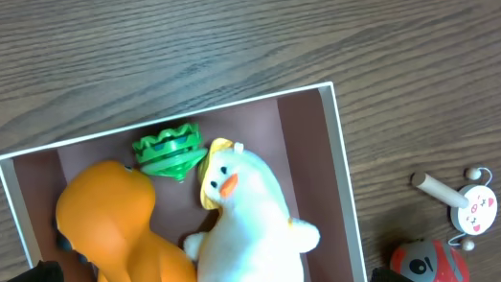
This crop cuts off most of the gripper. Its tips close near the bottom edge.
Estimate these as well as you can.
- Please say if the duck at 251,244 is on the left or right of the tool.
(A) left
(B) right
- B
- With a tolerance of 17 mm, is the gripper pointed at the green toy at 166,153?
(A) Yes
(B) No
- B
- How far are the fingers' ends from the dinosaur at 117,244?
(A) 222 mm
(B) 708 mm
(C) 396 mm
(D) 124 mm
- D
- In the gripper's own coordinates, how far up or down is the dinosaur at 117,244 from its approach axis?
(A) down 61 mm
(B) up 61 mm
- A
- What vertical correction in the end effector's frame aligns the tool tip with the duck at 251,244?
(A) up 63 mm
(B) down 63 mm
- B
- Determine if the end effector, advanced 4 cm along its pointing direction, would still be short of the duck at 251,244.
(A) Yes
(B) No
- A
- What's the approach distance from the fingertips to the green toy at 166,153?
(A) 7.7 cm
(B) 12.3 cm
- B
